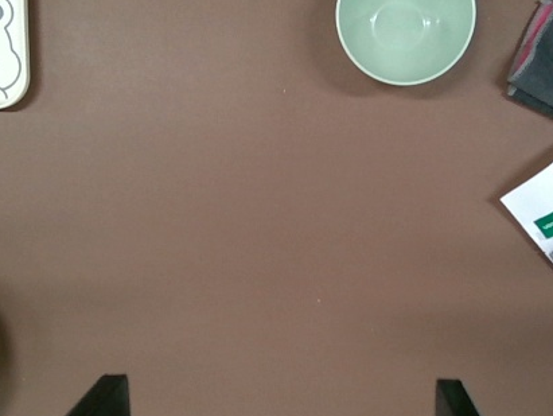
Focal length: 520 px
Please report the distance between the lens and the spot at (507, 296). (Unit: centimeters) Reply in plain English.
Relative to the camera, the spot at (507, 296) sits at a depth of 51.7 centimeters.
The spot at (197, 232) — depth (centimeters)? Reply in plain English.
From the viewpoint of this photo, the spot at (197, 232) is 54.2 centimeters away.
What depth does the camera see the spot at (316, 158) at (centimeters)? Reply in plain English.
In this image, the depth of the spot at (316, 158) is roughly 51.8 centimeters.
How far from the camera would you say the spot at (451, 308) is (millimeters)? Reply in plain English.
The camera sees the spot at (451, 308) at a depth of 525 millimeters.
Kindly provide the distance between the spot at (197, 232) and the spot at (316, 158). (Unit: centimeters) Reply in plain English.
The estimated distance from the spot at (316, 158) to the spot at (197, 232) is 14.4 centimeters.
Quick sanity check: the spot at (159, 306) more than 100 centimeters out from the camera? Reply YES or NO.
NO
